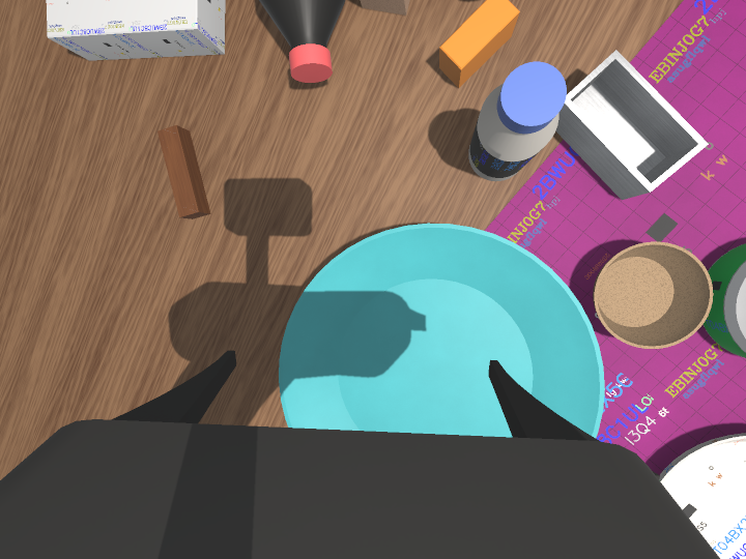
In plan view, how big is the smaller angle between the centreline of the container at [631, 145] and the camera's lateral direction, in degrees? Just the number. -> 48
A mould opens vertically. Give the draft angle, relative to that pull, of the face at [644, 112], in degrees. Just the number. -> 0
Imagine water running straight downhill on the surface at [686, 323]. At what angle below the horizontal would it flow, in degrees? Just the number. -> 73
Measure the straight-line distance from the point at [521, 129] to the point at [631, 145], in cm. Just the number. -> 14.2
